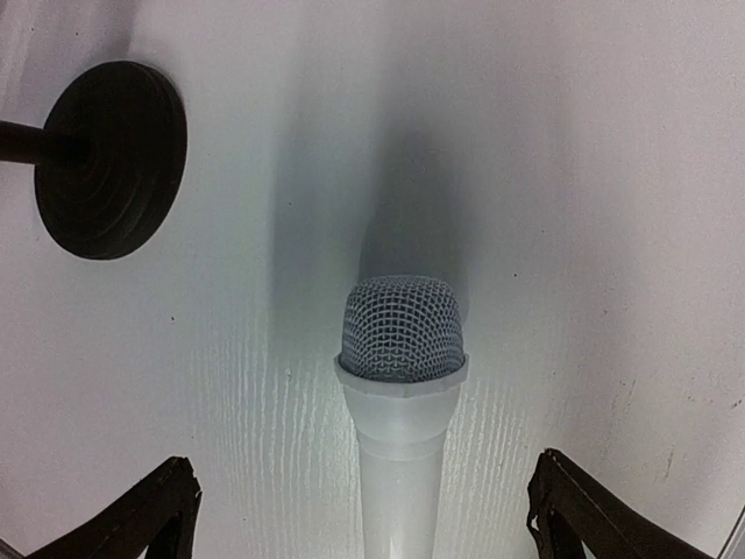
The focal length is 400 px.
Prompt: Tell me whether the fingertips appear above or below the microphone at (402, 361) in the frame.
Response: below

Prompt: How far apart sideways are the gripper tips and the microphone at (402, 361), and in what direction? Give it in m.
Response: 0.013 m right

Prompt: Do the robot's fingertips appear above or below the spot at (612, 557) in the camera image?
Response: above

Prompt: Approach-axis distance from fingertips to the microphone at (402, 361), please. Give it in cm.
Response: 3.8 cm

